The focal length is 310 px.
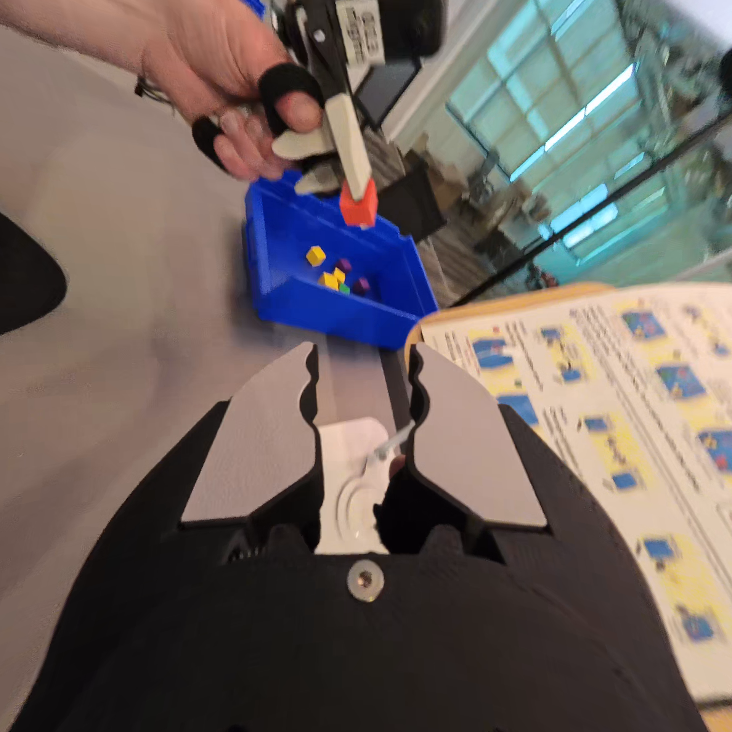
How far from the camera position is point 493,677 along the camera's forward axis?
0.040m

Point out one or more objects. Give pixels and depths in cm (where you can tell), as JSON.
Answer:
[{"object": "green cube", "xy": [344, 288]}, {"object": "blue box", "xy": [336, 313], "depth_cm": 40.9}, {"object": "red cube", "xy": [358, 206], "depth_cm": 19.7}]

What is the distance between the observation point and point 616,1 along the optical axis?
12.906 feet

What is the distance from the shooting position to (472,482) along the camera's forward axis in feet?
0.229

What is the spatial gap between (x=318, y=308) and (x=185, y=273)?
160 mm

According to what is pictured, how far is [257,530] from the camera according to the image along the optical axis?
6.3 cm

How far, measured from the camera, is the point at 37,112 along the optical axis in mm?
333

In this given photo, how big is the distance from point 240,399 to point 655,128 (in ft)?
21.577

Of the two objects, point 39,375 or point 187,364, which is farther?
point 187,364

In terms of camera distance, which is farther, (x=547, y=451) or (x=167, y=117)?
(x=167, y=117)

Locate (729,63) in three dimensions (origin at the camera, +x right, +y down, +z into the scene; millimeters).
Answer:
(1315, -1094, 1110)

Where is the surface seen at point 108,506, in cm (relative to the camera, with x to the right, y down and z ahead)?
(-19.4, 10.6, 23.1)

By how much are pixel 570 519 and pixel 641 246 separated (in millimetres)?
5686

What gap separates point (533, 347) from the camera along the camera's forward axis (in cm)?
28.6

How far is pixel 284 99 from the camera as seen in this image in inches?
7.35

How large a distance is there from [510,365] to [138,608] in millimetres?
289

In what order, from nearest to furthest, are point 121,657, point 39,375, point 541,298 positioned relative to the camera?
point 121,657
point 39,375
point 541,298

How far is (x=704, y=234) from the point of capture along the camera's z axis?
3529 millimetres
